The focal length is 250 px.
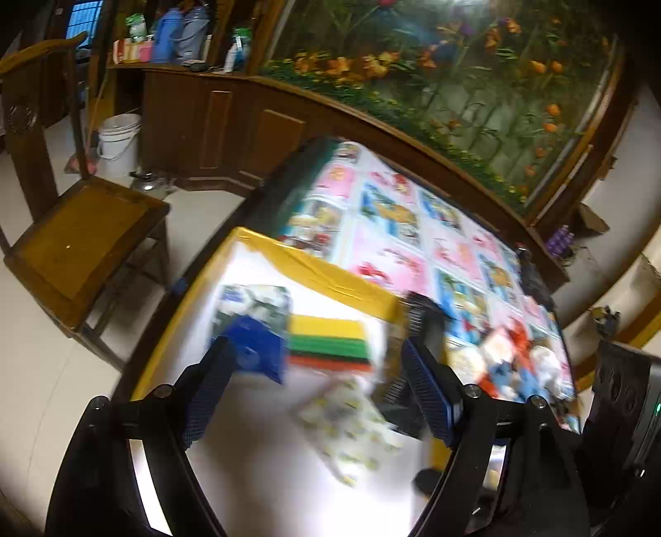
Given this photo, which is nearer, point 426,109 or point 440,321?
point 440,321

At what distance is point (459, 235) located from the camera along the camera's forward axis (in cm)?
50.5

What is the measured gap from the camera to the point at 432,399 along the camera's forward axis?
76mm

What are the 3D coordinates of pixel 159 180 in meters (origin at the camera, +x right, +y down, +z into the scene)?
(-0.913, -0.523, 1.193)

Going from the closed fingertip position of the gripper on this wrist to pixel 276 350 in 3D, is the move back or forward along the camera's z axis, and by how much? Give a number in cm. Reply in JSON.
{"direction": "forward", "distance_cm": 2.6}

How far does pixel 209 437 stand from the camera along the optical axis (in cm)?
13.2

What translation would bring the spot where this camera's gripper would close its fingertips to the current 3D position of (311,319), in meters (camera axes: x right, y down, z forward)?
(-0.005, 0.004, 0.074)

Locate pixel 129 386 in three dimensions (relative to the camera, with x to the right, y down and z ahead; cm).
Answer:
(-14.3, 8.7, 13.8)

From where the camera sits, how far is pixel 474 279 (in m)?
0.414

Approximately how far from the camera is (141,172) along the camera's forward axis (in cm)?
121.0

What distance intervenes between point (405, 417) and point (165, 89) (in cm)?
156.3

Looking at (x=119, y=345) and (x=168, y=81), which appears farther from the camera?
(x=168, y=81)

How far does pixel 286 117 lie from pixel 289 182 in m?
0.983

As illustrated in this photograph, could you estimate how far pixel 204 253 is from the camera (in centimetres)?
24.5

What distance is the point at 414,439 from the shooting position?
18.4 centimetres

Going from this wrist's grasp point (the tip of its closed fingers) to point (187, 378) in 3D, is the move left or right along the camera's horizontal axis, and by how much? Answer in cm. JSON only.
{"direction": "left", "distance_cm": 4.5}

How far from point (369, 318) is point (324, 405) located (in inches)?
4.08

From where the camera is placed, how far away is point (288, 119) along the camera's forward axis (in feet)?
3.649

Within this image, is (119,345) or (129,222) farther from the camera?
(119,345)

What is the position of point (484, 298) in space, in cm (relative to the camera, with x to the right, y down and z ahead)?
(29.9, 4.8, 38.7)

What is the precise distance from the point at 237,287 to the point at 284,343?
0.193 feet

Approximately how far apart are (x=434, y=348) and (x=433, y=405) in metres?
0.140

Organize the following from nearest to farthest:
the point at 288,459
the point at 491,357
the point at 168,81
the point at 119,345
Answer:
the point at 288,459 < the point at 491,357 < the point at 119,345 < the point at 168,81

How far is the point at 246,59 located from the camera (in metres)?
0.914

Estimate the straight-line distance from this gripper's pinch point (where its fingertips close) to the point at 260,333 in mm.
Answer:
49

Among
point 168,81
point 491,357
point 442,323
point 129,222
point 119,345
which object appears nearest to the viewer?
point 442,323

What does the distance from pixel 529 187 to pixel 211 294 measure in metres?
1.707
